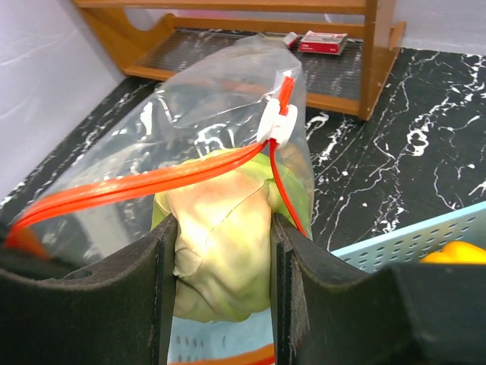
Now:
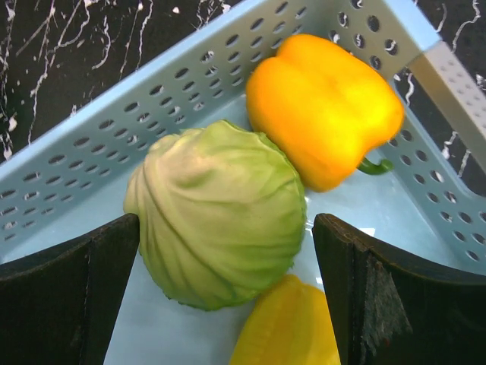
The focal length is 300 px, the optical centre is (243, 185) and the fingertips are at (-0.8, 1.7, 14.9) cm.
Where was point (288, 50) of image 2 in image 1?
[450, 248]
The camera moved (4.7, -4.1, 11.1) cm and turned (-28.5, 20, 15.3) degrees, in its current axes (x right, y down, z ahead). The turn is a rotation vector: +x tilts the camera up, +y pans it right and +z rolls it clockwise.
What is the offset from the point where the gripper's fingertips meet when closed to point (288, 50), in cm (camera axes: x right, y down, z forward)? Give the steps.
In image 1: (450, 248)
Lens distortion: too large to triangulate
Depth by eye ≈ 15.9 cm
Right of the camera = (x − centre x) × depth ÷ focal length = (288 − 243) × 15.9 ÷ 300 = 2.4 cm
Down from the camera = (y − centre y) × depth ÷ focal length = (50 − 185) × 15.9 ÷ 300 = -7.2 cm
Offset = (right, down, depth) − fingertips = (2.4, -7.2, 15.9) − (-0.8, 1.7, 14.9) = (3.2, -8.9, 1.0) cm
Would the fingertips close on that exact spot? no
